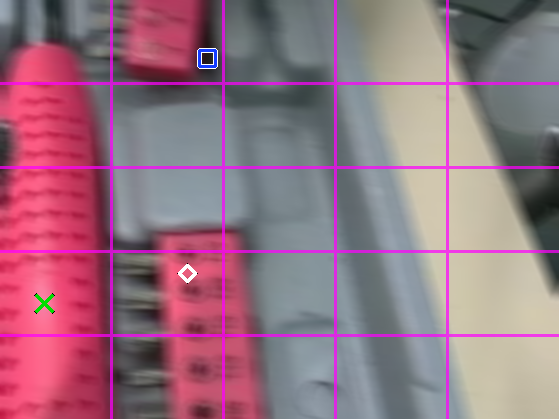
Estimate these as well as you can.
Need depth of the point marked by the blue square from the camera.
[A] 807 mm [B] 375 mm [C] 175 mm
C
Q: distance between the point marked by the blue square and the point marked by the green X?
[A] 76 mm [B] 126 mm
A
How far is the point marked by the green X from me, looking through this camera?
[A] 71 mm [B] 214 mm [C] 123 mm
C
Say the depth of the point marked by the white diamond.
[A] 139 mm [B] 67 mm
A
